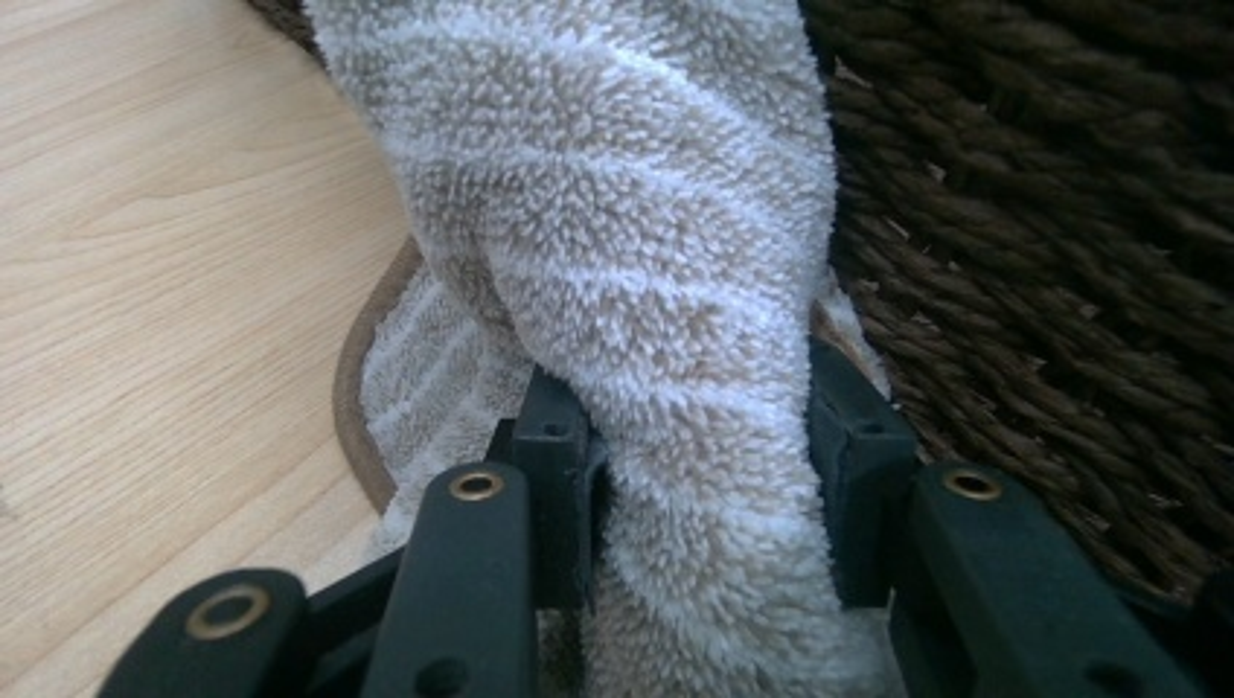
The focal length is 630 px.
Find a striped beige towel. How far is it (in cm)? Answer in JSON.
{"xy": [641, 292], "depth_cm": 8.2}
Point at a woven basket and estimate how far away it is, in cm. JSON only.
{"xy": [1052, 263], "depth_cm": 9.9}
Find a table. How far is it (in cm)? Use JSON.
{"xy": [149, 263], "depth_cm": 17.2}
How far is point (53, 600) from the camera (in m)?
0.127
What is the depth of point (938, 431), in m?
0.119
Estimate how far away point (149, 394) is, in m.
0.152
